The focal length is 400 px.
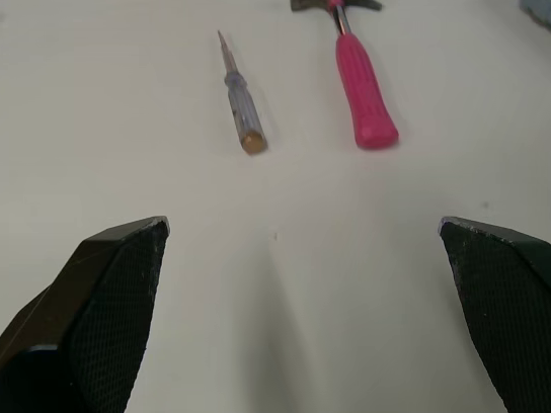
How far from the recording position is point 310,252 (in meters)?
0.18

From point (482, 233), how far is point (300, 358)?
9.2 centimetres

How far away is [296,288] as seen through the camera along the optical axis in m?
0.17

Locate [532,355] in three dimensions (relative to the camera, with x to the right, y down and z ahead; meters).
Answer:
(0.044, 0.025, 0.068)

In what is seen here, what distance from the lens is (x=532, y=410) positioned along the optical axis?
0.07m

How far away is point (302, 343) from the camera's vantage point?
15.6 centimetres

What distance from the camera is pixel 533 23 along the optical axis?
0.28 m

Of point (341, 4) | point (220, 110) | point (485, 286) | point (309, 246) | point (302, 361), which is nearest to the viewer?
point (485, 286)

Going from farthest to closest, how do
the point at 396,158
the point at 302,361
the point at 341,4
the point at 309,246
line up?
the point at 341,4 → the point at 396,158 → the point at 309,246 → the point at 302,361

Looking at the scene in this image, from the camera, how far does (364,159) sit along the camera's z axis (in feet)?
0.70

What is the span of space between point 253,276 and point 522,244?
0.380 ft

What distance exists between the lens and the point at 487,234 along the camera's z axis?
82 mm

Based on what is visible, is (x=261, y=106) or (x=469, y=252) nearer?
(x=469, y=252)

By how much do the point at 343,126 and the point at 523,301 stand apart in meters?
0.17

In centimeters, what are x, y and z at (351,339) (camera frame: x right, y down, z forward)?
(2.9, 5.1, 15.4)

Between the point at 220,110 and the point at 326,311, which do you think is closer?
the point at 326,311

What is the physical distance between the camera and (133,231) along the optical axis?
0.08 metres

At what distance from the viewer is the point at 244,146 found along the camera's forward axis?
0.22 meters

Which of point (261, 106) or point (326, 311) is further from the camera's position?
point (261, 106)

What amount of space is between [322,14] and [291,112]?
0.12 m

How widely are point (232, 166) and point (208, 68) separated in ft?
0.32

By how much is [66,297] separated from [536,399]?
7.9cm

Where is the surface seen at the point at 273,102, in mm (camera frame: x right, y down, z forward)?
(-1, -64, 246)
